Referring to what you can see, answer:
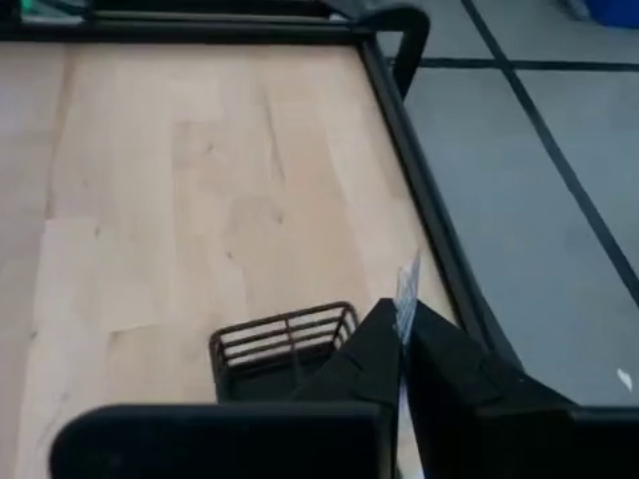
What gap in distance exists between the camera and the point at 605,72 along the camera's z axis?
6.352 feet

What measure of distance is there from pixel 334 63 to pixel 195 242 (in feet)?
0.840

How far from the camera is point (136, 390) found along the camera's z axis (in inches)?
11.10

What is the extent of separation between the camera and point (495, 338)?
1.005 ft

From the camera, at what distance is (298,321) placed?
0.313 m

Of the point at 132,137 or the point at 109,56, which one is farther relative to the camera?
the point at 109,56

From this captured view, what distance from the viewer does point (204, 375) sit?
0.953ft

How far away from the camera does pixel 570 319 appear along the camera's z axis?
1.242 meters

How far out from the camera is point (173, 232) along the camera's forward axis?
34.1 cm

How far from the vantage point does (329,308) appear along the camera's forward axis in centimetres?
31.2

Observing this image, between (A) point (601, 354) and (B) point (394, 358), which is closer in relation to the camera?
(B) point (394, 358)

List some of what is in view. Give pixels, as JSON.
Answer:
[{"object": "wrapped toothbrush", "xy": [405, 288]}]

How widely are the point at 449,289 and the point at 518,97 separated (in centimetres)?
172.2

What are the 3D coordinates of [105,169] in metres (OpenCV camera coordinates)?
(-0.172, -0.057, 0.363)

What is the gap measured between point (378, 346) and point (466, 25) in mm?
2249

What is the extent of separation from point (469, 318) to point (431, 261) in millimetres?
58

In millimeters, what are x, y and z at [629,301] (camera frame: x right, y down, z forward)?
(1002, 201, 1299)

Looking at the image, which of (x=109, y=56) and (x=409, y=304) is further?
(x=109, y=56)
